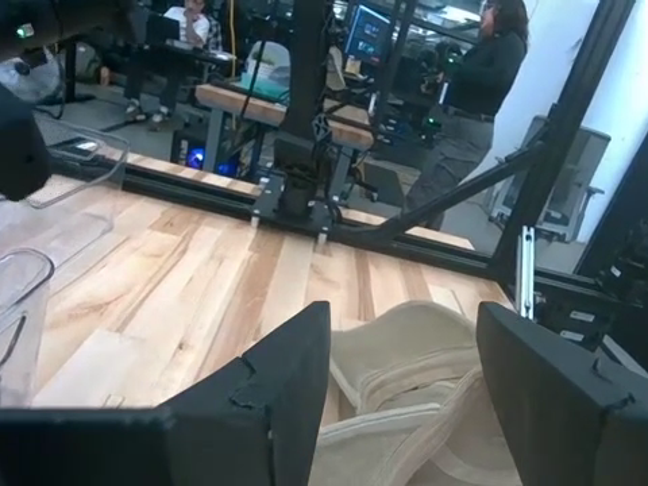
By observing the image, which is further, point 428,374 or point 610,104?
point 610,104

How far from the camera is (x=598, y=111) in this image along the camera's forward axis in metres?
2.485

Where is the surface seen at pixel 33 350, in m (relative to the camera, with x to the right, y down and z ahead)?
(-0.180, 0.067, 0.288)

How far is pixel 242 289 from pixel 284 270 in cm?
7.9

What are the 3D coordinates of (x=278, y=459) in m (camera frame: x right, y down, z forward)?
(-0.007, 0.033, 0.066)

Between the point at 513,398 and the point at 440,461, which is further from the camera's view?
the point at 440,461

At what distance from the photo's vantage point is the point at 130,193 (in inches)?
27.03

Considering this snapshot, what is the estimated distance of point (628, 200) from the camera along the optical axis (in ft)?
7.900

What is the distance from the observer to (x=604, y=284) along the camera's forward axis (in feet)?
2.455

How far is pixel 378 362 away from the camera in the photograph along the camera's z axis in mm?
436

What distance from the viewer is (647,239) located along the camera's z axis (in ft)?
2.236

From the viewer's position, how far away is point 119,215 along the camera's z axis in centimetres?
61.3

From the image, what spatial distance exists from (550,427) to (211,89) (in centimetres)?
195.2

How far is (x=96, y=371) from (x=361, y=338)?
0.788 ft

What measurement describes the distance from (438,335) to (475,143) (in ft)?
6.159

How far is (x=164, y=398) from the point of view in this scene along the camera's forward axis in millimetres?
346

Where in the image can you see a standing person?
(479, 74)
